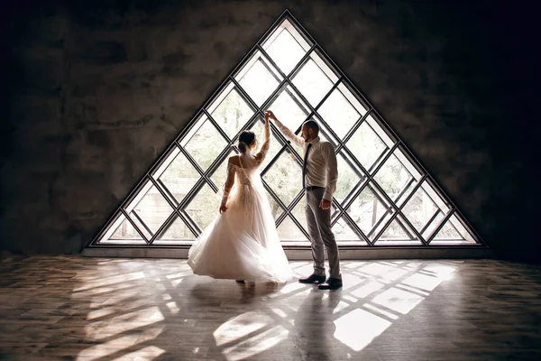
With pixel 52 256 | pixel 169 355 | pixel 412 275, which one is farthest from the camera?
pixel 52 256

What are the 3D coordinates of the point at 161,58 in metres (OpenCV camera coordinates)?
(-1.34, -1.51, 4.33)

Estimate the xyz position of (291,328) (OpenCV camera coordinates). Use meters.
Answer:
(0.14, 0.96, 2.29)

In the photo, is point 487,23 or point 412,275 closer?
point 412,275

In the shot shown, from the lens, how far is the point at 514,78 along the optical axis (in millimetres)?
4320

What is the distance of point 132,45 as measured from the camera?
4.33m

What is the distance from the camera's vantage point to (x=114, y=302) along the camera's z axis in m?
2.72

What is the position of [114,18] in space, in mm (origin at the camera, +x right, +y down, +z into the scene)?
(-1936, -2003, 4332)

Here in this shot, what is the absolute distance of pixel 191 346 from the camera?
6.63 feet

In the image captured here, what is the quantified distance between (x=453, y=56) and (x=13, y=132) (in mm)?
5512

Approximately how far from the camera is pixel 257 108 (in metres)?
4.20

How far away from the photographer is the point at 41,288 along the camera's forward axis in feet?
9.96

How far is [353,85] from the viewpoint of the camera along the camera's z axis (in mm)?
4266

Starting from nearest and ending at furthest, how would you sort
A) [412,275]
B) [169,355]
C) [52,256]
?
1. [169,355]
2. [412,275]
3. [52,256]

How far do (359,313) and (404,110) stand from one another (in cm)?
274

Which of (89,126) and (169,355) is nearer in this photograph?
(169,355)

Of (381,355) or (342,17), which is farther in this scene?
(342,17)

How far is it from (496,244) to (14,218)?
19.4ft

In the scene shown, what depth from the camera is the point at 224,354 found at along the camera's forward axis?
6.33 ft

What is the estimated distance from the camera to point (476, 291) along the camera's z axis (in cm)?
306

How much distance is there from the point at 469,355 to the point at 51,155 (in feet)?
15.2

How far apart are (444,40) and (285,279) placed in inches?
139

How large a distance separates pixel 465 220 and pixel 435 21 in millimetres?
2489
